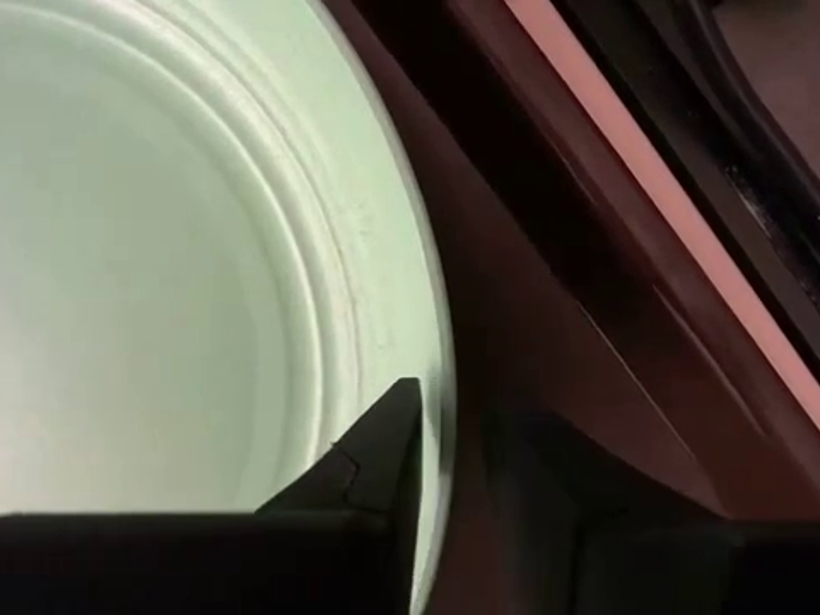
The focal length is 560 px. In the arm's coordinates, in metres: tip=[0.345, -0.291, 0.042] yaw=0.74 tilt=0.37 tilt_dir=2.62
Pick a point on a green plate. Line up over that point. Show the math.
Green plate: pixel (152, 287)
Going straight down, the gripper lands at: (460, 401)
Gap right in the picture ≈ -0.078 m
Gap up in the picture ≈ 0.025 m
Picture right, in the arm's axes = (cos(yaw), sin(yaw)) = (cos(0.74), sin(0.74)) = (0.738, 0.674)
Picture up, in the arm's axes = (-sin(yaw), cos(yaw)) = (-0.674, 0.738)
Move = gap right × picture right + gap up × picture up = -0.078 × (0.738, 0.674) + 0.025 × (-0.674, 0.738) = (-0.074, -0.034) m
Target = tip + move = (0.345, -0.291) + (-0.074, -0.034) = (0.271, -0.325) m
Length of the move = √((-0.074)² + (-0.034)²) = 0.081 m
Lined up already (within 0.02 m)? 0.081 ≥ 0.02, so no
